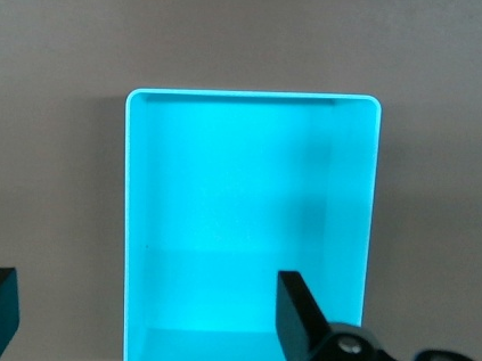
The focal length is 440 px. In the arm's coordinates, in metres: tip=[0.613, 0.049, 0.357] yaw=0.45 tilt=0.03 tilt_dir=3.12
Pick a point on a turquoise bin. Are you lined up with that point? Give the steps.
Turquoise bin: pixel (250, 186)
Spot straight below the gripper: (175, 138)
Offset right in the picture ~ 0.088 m
Offset up in the picture ~ -0.059 m
Picture right, in the arm's axes = (cos(yaw), sin(yaw)) = (cos(0.45), sin(0.45)) = (0.900, 0.435)
Picture up, in the arm's axes = (-sin(yaw), cos(yaw)) = (-0.435, 0.900)
Move = offset right * picture right + offset up * picture up = 0.088 * (0.900, 0.435) + (-0.059) * (-0.435, 0.900) = (0.105, -0.015) m
Target = tip + move = (0.613, 0.049) + (0.105, -0.015) = (0.718, 0.034) m
Length of the move = sqrt(0.105**2 + (-0.015)**2) = 0.106 m
Lined up (within 0.02 m)? 0.106 >= 0.02, so no
